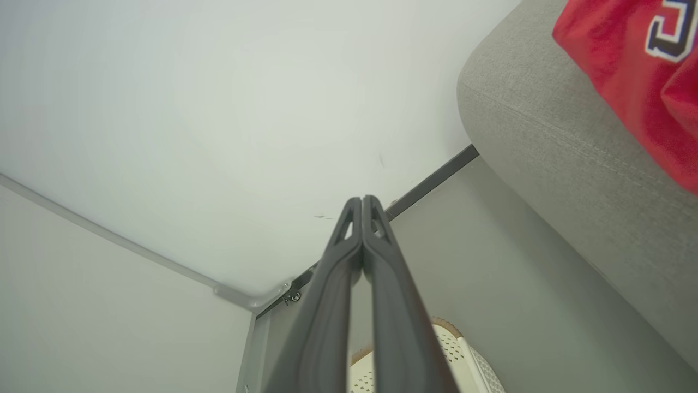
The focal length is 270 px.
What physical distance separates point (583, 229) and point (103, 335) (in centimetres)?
101.5

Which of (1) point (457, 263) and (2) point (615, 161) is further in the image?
(1) point (457, 263)

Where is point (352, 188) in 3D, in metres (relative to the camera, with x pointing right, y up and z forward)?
(0.007, 0.092, 0.806)

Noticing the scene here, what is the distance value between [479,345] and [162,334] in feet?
2.787

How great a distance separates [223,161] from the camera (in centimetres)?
72.5

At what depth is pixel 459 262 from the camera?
634mm

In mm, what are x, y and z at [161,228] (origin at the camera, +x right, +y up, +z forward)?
(-607, -31, 859)

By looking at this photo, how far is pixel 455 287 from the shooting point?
60.9 centimetres

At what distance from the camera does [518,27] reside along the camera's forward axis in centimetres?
33.1

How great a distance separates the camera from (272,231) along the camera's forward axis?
0.892m

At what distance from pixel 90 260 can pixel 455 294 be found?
1011mm

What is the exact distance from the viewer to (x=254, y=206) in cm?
82.7

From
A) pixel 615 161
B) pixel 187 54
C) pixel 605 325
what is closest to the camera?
pixel 615 161

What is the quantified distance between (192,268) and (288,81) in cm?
75.7

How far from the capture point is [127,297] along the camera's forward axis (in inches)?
30.67

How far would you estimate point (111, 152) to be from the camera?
2.263ft

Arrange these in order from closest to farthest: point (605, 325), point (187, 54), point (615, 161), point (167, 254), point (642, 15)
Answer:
point (642, 15) → point (615, 161) → point (605, 325) → point (187, 54) → point (167, 254)

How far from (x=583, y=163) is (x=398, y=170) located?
1.834 feet

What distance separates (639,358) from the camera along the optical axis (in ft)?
1.155

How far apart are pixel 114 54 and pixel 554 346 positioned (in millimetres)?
999

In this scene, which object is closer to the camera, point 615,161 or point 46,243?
point 615,161

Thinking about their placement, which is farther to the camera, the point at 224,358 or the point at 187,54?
the point at 224,358

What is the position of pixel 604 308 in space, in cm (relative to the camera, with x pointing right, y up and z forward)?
(39.6, -13.9, 40.8)
